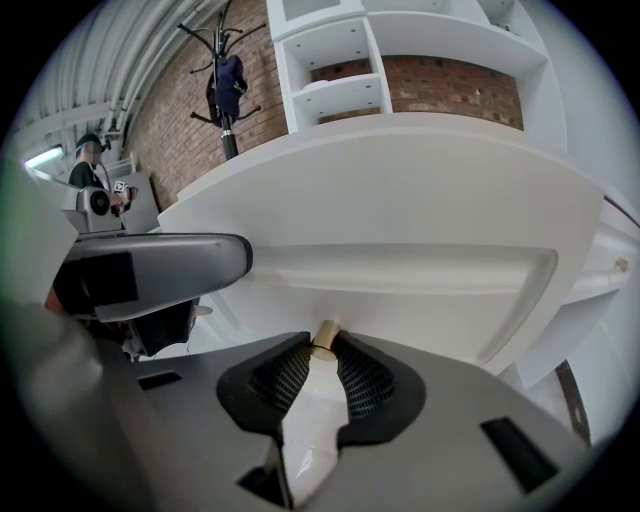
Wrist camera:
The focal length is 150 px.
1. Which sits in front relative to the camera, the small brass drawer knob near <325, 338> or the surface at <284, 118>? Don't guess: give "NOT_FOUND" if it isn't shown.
small brass drawer knob near <325, 338>
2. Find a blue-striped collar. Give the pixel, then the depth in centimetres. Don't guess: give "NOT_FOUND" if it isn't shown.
NOT_FOUND
